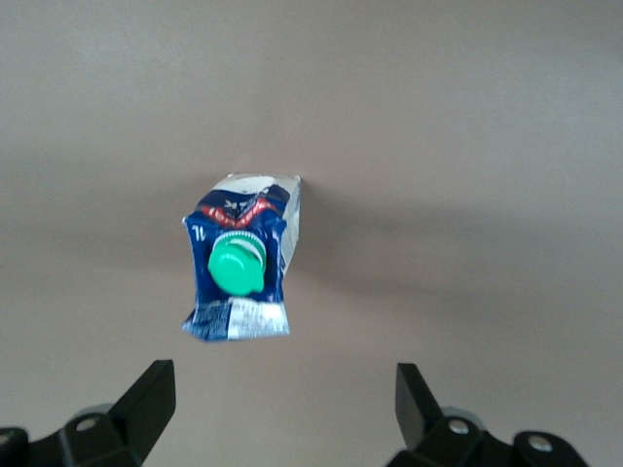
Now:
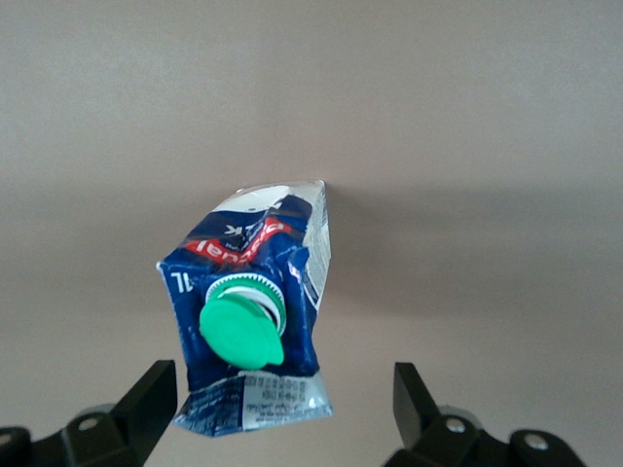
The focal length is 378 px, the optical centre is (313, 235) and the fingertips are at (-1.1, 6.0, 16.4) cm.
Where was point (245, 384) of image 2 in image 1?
[232, 309]
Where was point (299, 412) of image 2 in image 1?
[267, 329]
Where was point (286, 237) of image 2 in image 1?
[272, 212]
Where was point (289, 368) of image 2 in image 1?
[264, 298]
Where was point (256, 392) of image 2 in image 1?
[239, 314]
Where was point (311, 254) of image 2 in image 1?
[286, 229]
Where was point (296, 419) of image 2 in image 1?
[264, 334]
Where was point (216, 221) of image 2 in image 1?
[218, 196]
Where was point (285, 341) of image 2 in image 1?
[264, 278]
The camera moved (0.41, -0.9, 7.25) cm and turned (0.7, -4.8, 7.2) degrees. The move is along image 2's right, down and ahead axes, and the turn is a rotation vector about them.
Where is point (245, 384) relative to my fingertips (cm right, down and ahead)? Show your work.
Same point in image 1: (232, 309)
Lens distortion: small
Without the rotation = (232, 309) rotated by (-0.7, 4.8, -7.2) degrees = (274, 320)
Shift in y = 320 - 384 = -64 px
Pixels from centre = 320 - 235 = 85 px
Depth = (focal length * move down - pixels from centre * move ahead) / shift = (378 * (-0.9) - 85 * 7.25) / (-64) = (-340.2 - 616.25) / (-64) = -956.45 / (-64) = 14.9 cm
Right of the camera = (x - centre x) * depth / focal length = (245 - 313) * 14.9 / 378 = -2.7 cm
Down from the camera = (y - centre y) * depth / focal length = (384 - 235) * 14.9 / 378 = 5.9 cm
From the fingertips = (right, down, depth) - fingertips = (-2.7, 5.9, 14.9) - (-1.1, 6.0, 16.4) = (-1.6, -0.1, -1.5) cm
Would closing now pinch that exact spot? yes
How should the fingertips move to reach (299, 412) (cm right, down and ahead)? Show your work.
Same point in image 1: (267, 329)
Lens distortion: small
Without the rotation = (267, 329) rotated by (-0.7, 4.8, -7.2) degrees = (311, 336)
Shift in y = 336 - 412 = -76 px
Pixels from centre = 336 - 235 = 101 px
Depth = (focal length * move down - pixels from centre * move ahead) / shift = (378 * (-0.9) - 101 * 7.25) / (-76) = (-340.2 - 732.25) / (-76) = -1072.45 / (-76) = 14.1 cm
Right of the camera = (x - centre x) * depth / focal length = (299 - 313) * 14.1 / 378 = -0.5 cm
Down from the camera = (y - centre y) * depth / focal length = (412 - 235) * 14.1 / 378 = 6.6 cm
From the fingertips = (right, down, depth) - fingertips = (-0.5, 6.6, 14.1) - (-1.1, 6.0, 16.4) = (0.6, 0.6, -2.3) cm
Would closing now pinch that exact spot? yes
